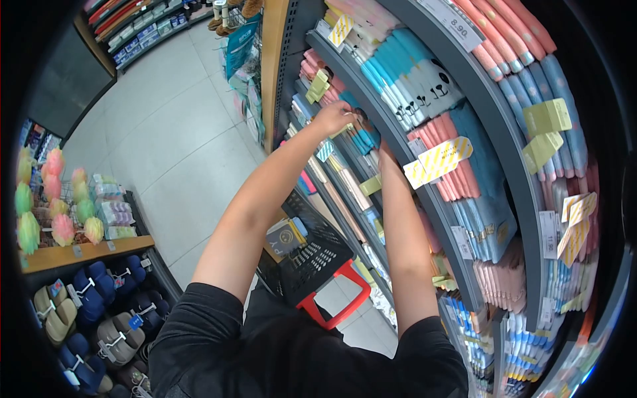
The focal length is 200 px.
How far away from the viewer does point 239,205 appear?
10.56 inches

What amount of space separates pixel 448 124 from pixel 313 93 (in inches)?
15.97

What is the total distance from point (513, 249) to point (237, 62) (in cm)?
92.6

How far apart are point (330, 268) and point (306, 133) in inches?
26.91

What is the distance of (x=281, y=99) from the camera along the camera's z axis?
72.9cm

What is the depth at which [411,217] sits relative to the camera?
0.39 metres

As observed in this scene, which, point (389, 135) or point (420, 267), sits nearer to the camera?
point (420, 267)

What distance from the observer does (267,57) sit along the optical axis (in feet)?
1.51

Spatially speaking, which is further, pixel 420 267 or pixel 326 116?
pixel 326 116

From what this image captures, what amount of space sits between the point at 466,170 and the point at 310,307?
710 millimetres

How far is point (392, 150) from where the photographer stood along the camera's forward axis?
16.18 inches

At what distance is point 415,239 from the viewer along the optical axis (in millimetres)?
363

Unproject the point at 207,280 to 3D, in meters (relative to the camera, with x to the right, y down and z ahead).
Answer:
(-0.137, 0.088, 0.195)

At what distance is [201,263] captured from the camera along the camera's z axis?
8.49 inches

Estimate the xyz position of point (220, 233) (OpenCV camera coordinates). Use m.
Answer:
(-0.140, 0.039, 0.242)

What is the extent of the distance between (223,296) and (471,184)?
0.42 m

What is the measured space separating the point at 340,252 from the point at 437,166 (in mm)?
735

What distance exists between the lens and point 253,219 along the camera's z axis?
0.28 meters

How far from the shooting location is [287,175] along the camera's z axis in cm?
33.8

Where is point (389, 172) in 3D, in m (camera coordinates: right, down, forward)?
(0.141, -0.071, 0.443)
